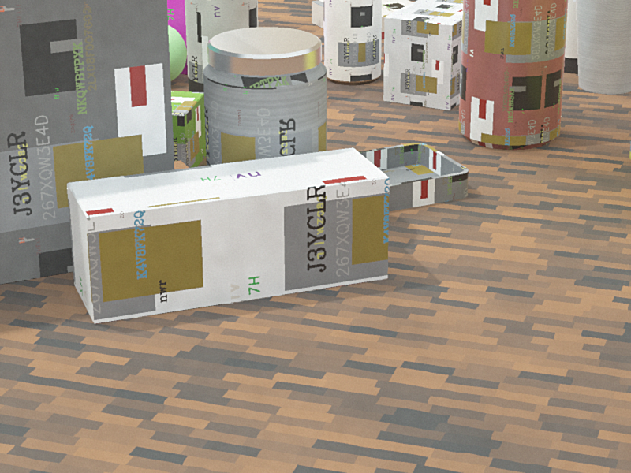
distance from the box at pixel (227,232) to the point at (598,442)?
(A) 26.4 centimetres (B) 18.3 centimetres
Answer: A
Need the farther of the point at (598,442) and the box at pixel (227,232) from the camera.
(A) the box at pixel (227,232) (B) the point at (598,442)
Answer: A
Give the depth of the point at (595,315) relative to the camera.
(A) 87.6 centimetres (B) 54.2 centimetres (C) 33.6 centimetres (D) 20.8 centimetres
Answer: A
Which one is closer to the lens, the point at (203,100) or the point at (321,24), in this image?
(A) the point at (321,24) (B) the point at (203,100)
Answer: B
